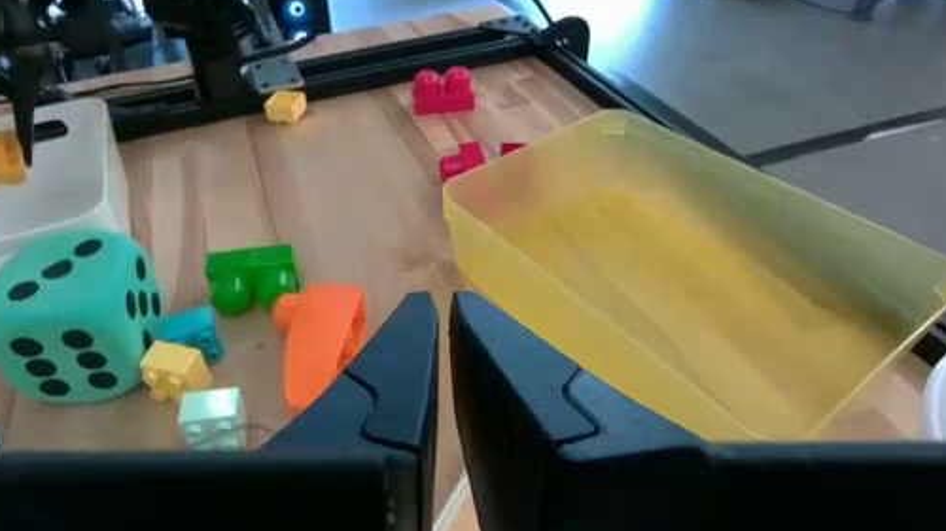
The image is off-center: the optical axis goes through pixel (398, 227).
How is the teal die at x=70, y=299 positioned relative to the camera? Give its x, y, z in m, where the axes are x right, y down, z forward.

(-0.182, 0.044, 0.345)

